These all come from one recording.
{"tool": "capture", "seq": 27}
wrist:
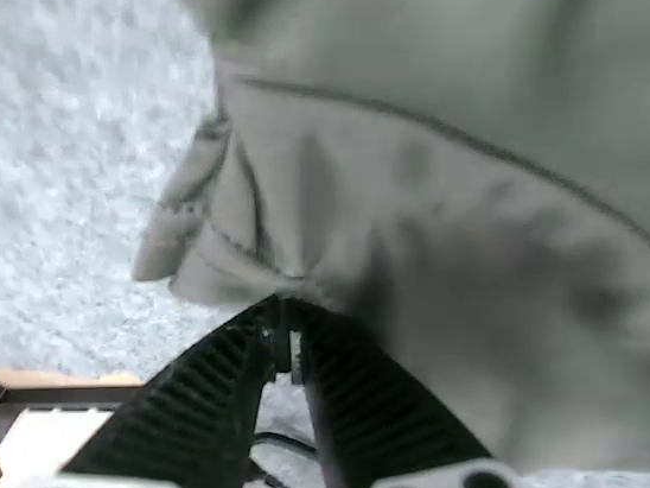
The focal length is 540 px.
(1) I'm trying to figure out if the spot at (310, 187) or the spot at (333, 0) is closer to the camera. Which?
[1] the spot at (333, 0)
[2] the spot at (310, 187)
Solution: 1
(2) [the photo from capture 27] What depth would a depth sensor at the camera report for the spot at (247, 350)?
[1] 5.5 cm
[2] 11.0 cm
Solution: 2
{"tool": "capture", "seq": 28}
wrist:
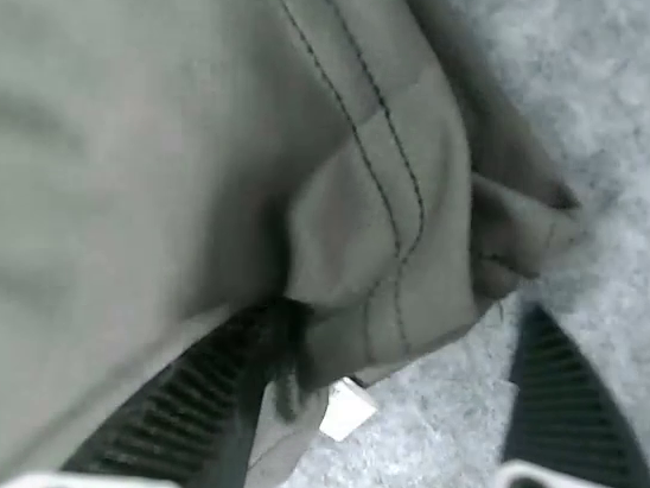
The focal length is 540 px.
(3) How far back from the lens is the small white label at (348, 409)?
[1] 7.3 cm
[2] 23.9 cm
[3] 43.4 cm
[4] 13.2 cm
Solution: 4
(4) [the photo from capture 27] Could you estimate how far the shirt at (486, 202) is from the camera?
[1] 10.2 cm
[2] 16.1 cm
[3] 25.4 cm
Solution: 1
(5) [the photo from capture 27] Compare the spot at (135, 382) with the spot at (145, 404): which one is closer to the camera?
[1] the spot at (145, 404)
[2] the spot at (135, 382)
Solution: 1
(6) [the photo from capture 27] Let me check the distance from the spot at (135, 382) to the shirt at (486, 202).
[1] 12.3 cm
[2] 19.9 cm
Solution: 1
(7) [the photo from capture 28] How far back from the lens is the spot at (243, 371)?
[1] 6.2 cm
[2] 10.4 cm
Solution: 2
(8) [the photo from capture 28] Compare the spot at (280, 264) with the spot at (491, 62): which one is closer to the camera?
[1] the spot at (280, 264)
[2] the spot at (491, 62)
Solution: 2
